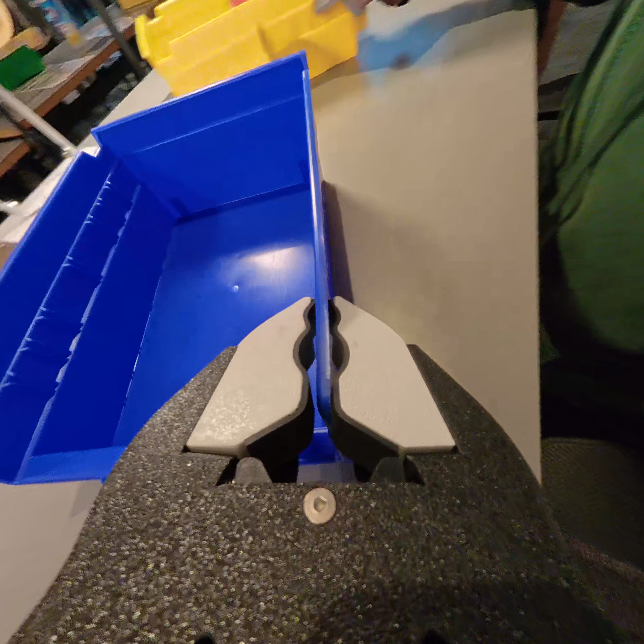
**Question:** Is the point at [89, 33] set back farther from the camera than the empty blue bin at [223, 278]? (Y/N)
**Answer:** Y

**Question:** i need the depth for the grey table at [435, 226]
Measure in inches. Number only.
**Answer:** 9.2

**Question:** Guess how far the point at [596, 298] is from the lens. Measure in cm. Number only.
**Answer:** 20.4

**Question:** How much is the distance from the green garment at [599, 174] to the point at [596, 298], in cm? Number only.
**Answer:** 8.9

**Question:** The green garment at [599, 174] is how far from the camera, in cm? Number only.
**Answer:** 19.6

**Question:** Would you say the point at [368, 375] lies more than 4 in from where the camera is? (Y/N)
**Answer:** N

